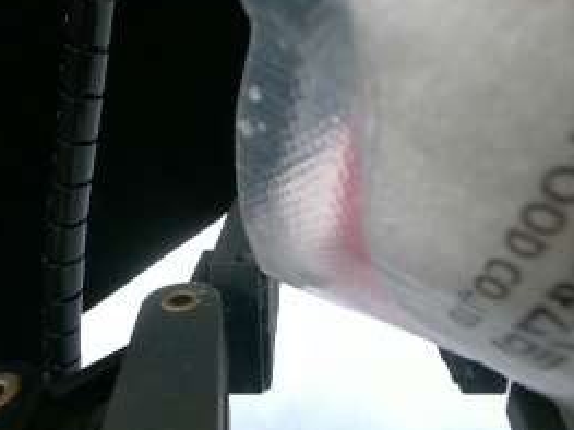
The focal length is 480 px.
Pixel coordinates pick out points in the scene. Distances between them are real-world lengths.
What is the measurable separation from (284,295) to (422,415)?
5.11 inches

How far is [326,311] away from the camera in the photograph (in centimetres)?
31.8

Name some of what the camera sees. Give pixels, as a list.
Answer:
- bag (548, 147)

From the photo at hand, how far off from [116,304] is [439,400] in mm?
276

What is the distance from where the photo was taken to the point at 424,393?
0.25 meters

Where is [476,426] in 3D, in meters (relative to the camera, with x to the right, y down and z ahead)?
(0.092, 0.103, 0.228)

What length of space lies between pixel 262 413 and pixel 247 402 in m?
0.01

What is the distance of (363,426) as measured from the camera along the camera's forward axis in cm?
25.1

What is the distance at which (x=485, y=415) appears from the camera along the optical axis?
230mm

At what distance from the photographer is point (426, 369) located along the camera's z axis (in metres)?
0.26

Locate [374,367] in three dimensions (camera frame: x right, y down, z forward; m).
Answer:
(0.050, 0.088, 0.273)

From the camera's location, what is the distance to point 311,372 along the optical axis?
0.29m

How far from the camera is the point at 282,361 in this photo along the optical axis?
0.30 meters

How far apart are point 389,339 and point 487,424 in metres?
0.07

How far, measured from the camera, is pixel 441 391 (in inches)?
9.75
